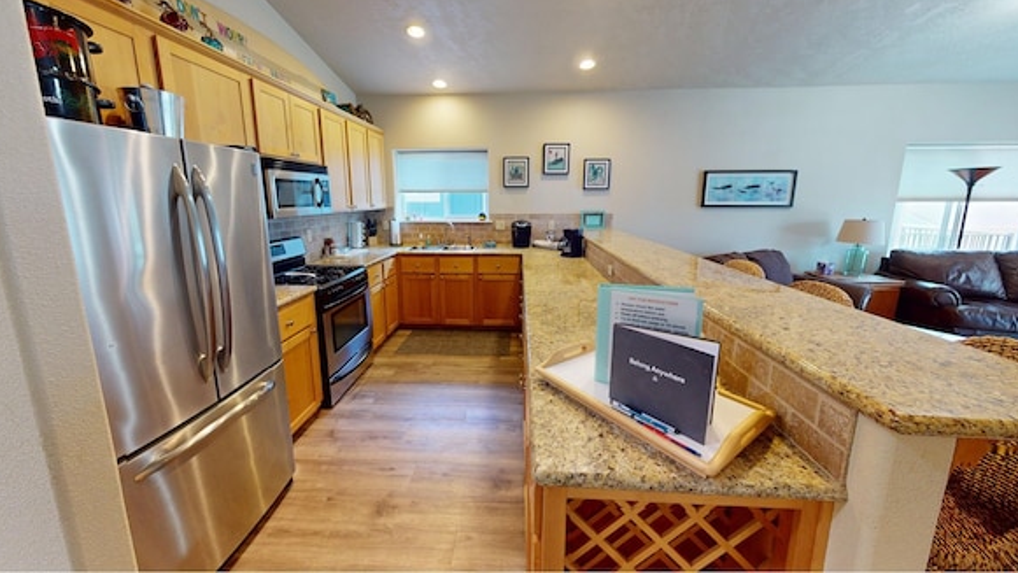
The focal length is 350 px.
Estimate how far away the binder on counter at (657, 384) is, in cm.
73.7
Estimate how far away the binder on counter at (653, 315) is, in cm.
82.2
